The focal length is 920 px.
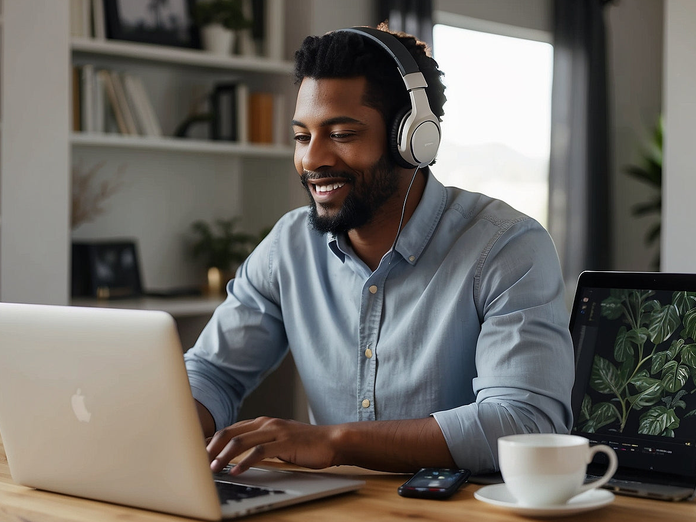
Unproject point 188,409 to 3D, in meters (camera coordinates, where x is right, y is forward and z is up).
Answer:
(-0.17, 0.96, -0.16)

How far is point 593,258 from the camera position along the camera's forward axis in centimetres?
538

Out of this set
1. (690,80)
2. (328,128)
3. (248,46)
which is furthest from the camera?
(248,46)

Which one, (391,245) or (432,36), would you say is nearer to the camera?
(391,245)

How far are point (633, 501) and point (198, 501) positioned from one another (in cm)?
51

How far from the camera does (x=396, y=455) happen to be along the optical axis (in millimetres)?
1265

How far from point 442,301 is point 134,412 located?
66 centimetres

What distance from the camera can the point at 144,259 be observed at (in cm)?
380

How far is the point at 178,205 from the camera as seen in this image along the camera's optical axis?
12.9ft

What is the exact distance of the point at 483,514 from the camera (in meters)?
1.02

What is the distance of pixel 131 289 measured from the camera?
3580 millimetres

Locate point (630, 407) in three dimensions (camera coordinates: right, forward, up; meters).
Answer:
(0.39, 1.27, -0.20)

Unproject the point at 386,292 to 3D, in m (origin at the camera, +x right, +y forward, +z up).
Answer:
(0.07, 1.58, -0.05)

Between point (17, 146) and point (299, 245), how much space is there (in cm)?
175

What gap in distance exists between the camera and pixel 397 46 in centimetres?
153

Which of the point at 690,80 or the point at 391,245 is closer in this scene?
the point at 391,245

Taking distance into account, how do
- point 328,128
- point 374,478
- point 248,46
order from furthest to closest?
point 248,46 > point 328,128 > point 374,478

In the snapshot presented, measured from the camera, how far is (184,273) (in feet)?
12.9

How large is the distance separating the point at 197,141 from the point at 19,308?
2.64m

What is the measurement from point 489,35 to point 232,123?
72.1 inches

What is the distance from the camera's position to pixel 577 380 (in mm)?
1340

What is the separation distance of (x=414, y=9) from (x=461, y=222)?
112 inches
